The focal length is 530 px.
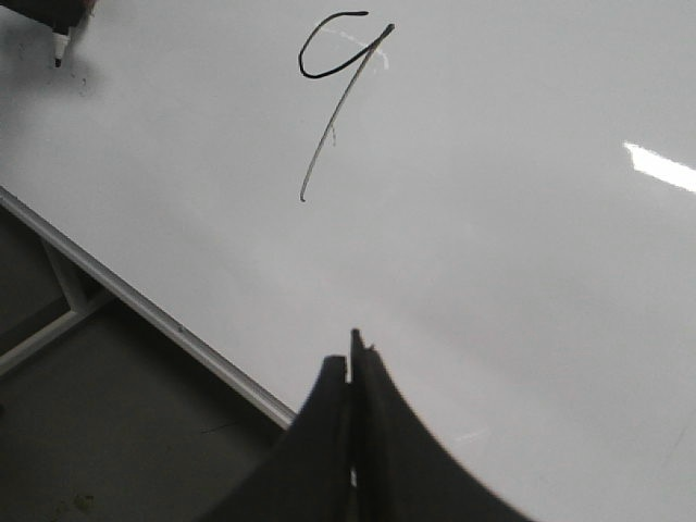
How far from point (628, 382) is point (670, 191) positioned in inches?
4.44

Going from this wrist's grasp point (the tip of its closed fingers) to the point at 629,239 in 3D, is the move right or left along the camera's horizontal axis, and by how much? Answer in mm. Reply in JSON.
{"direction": "right", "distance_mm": 161}

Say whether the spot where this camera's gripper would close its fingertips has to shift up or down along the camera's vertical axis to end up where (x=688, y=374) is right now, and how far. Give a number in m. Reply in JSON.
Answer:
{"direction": "down", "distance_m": 0.039}

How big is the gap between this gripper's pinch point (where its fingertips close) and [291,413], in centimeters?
34.7

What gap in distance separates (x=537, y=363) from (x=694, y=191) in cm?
13.3

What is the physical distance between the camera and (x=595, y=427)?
13.00 inches

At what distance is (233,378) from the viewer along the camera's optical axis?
1.529ft

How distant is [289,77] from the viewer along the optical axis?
0.42 meters

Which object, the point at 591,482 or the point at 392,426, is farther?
the point at 591,482

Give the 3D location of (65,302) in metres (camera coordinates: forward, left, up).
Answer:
(1.225, 0.632, -0.123)

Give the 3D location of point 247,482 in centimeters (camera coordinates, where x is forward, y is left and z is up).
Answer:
(6.9, 1.3, -3.0)

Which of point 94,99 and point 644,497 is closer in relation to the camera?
point 644,497

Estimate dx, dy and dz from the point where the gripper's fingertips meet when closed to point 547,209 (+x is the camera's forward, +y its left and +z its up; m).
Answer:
(0.216, -0.122, 0.056)

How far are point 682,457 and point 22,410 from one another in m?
1.22

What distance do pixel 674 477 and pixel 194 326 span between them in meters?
0.38

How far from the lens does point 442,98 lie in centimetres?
36.0

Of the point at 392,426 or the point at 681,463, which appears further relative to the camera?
the point at 681,463

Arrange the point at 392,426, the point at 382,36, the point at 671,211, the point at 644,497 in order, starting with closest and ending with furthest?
the point at 392,426
the point at 671,211
the point at 644,497
the point at 382,36

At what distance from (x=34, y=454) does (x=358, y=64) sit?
3.545 feet

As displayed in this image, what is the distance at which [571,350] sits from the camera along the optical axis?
1.091 ft

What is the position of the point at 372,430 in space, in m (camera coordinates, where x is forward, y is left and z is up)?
(0.083, -0.004, -0.028)

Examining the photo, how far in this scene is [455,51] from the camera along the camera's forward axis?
13.89 inches

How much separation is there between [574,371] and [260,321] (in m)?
0.24

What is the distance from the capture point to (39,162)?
0.57 metres

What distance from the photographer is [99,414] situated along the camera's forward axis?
3.685 ft

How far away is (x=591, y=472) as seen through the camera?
0.33m

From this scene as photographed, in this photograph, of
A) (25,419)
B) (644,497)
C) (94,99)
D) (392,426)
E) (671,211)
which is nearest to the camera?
(392,426)
